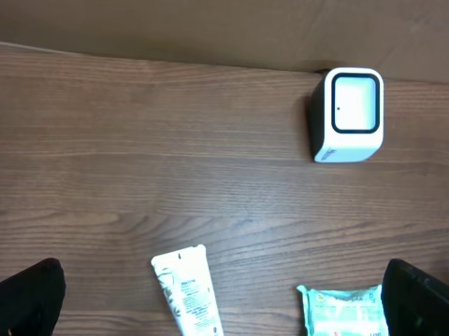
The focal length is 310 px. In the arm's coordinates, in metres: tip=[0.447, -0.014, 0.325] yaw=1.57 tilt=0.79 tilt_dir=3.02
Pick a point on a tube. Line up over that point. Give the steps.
Tube: pixel (181, 266)
Where the gripper would land: (187, 272)
Offset right in the picture ≈ -0.008 m
Offset up in the picture ≈ 0.008 m
Picture right, in the arm's axes = (cos(yaw), sin(yaw)) = (cos(1.57), sin(1.57)) = (0.001, 1.000)
Picture up, in the arm's axes = (-sin(yaw), cos(yaw)) = (-1.000, 0.001)
Move = offset right * picture right + offset up * picture up = -0.008 * (0.001, 1.000) + 0.008 * (-1.000, 0.001) = (-0.008, -0.008) m
New position = tip + move = (0.447, -0.014) + (-0.008, -0.008) = (0.439, -0.022) m
Length of the move = sqrt((-0.008)^2 + (-0.008)^2) = 0.011 m
Lined up to begin with (within 0.02 m)? 0.011 < 0.02, so yes
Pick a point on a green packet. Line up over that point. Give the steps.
Green packet: pixel (342, 312)
Where the gripper would land: (187, 272)
Offset right in the picture ≈ 0.211 m
Offset up in the picture ≈ -0.049 m
Picture right, in the arm's axes = (cos(yaw), sin(yaw)) = (cos(1.57), sin(1.57)) = (0.001, 1.000)
Picture up, in the arm's axes = (-sin(yaw), cos(yaw)) = (-1.000, 0.001)
Move = offset right * picture right + offset up * picture up = 0.211 * (0.001, 1.000) + (-0.049) * (-1.000, 0.001) = (0.049, 0.211) m
New position = tip + move = (0.447, -0.014) + (0.049, 0.211) = (0.496, 0.197) m
Length of the move = sqrt(0.049^2 + 0.211^2) = 0.217 m
Lined up to begin with (within 0.02 m)? 0.217 >= 0.02, so no
